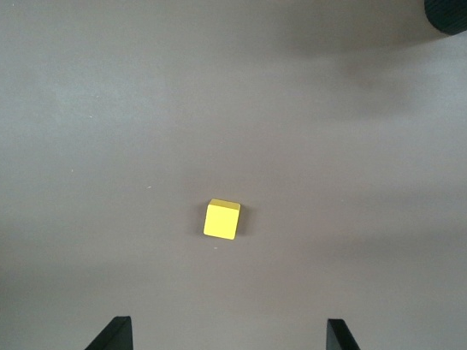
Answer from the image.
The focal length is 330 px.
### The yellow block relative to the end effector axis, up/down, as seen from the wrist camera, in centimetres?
Roughly 0.8 centimeters up.

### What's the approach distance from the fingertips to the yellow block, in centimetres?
About 35.7 centimeters.

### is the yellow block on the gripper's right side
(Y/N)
N

